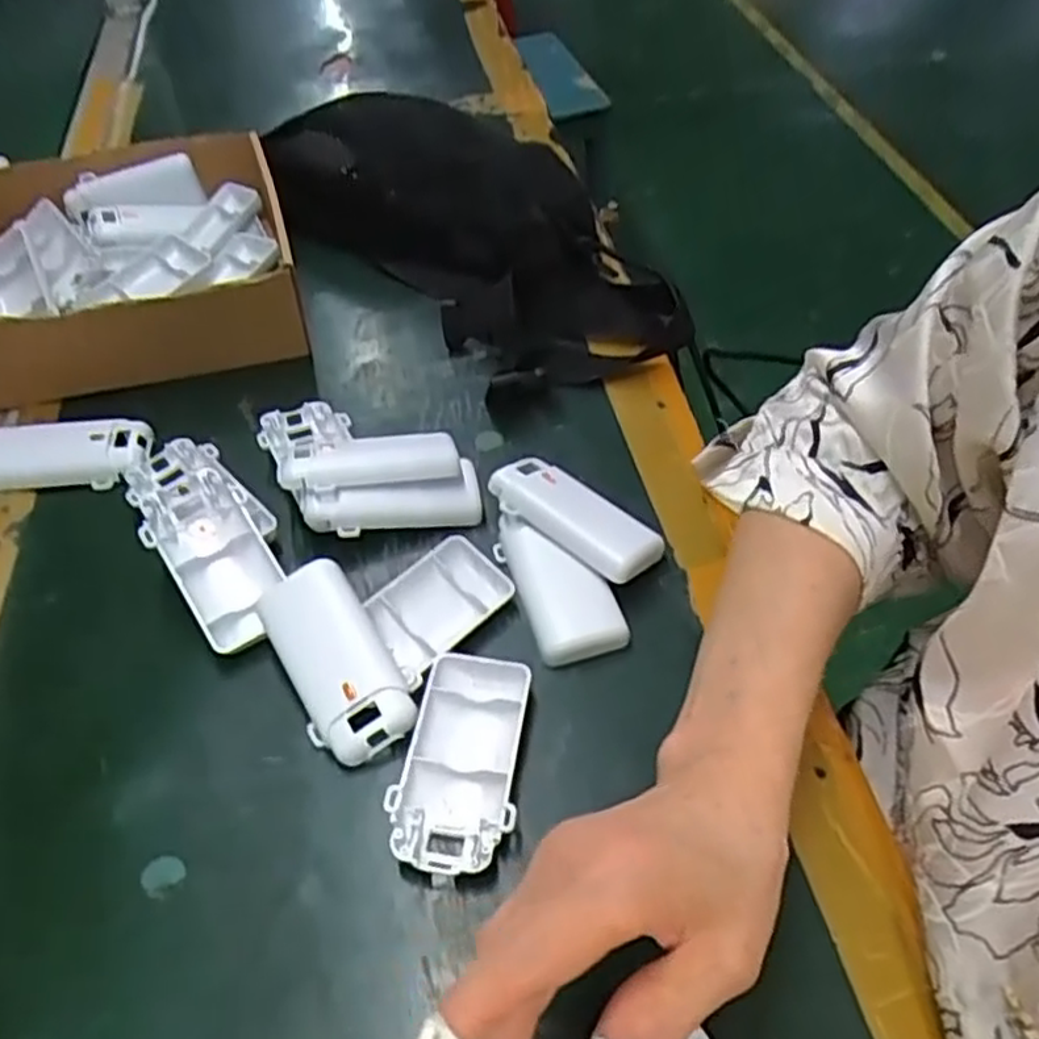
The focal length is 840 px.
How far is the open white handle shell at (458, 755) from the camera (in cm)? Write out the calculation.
Edges: (473, 656), (438, 883)
True span ≈ 9.8 cm
Span in the image = √((473 - 438)² + (883 - 656)²) = 230 px
Depth = focal length · true span / span in the image = 840 · 9.8 / 230 = 35.8 cm
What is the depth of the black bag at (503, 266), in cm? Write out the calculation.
Edges: (319, 105), (623, 372)
True span ≈ 28.0 cm
Span in the image = √((623 - 319)² + (372 - 105)²) = 405 px
Depth = focal length · true span / span in the image = 840 · 28.0 / 405 = 58.1 cm
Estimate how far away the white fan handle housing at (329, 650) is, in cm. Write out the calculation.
Edges: (287, 576), (382, 750)
True span ≈ 9.1 cm
Span in the image = √((382 - 287)² + (750 - 576)²) = 198 px
Depth = focal length · true span / span in the image = 840 · 9.1 / 198 = 38.6 cm
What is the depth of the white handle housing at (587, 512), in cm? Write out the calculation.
Edges: (500, 468), (651, 567)
True span ≈ 9.4 cm
Span in the image = √((651 - 500)² + (567 - 468)²) = 181 px
Depth = focal length · true span / span in the image = 840 · 9.4 / 181 = 43.6 cm
